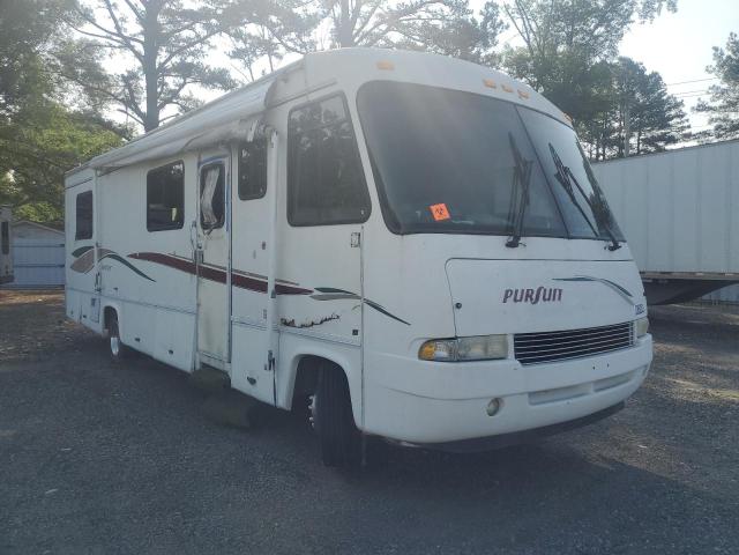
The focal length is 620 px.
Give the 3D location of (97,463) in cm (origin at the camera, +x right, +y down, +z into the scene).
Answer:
(-206, 141, 472)

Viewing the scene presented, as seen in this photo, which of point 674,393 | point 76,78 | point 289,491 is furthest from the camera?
point 76,78

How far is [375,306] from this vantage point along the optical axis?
3734mm

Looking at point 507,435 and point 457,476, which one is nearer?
point 507,435

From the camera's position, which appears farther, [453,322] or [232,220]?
[232,220]

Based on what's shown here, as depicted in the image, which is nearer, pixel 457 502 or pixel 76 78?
pixel 457 502

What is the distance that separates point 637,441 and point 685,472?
69 centimetres

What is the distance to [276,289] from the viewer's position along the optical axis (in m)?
4.67

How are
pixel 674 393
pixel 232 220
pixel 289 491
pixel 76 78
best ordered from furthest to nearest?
pixel 76 78, pixel 674 393, pixel 232 220, pixel 289 491

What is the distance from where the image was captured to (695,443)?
5.14 metres

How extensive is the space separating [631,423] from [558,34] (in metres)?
26.5

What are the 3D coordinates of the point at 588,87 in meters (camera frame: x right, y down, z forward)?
(8.87, -7.70, 25.23)

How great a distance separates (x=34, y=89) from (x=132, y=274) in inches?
527

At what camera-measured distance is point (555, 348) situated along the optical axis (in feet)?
12.6

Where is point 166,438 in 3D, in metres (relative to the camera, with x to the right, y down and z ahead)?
(-1.73, 1.38, 5.31)

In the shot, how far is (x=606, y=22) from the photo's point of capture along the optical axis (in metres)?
28.3

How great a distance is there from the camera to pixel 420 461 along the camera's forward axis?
470 cm

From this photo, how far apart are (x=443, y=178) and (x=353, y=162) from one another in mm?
583

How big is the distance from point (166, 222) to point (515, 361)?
4369 mm

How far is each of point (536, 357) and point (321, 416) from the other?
4.92 feet

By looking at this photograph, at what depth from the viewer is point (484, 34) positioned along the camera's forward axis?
19.4 meters

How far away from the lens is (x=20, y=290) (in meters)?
22.8

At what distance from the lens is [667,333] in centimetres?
1156
